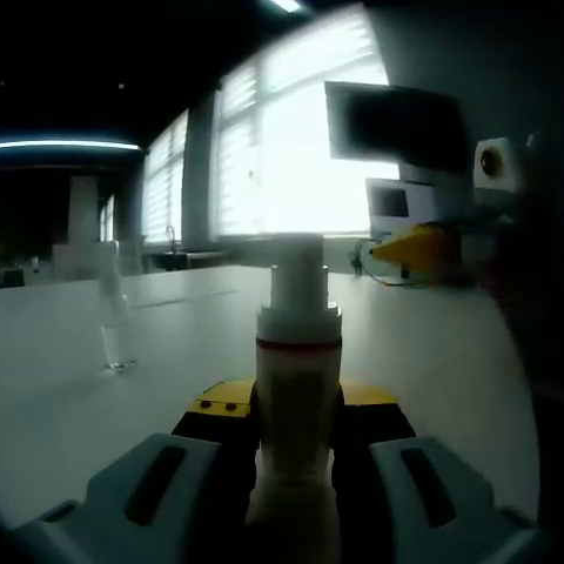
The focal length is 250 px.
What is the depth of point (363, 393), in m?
0.086
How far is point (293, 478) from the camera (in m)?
0.076
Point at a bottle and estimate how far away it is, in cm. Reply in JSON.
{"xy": [300, 326], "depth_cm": 7.5}
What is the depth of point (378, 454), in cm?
5.0
